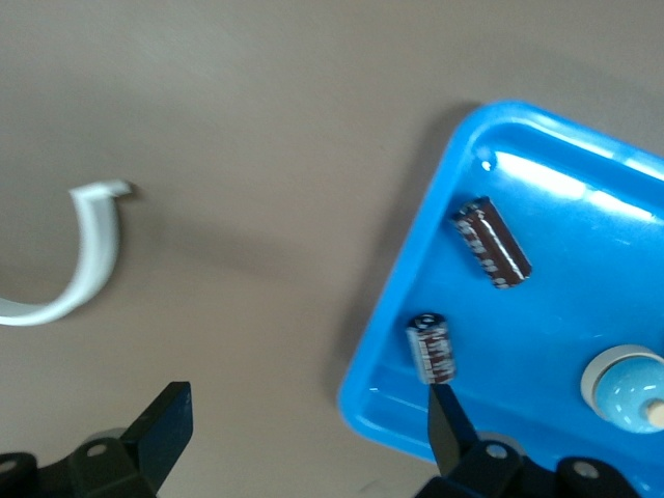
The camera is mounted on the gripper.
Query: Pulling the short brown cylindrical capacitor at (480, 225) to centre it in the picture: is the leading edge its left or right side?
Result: left
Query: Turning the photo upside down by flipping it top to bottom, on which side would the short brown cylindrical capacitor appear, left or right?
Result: right
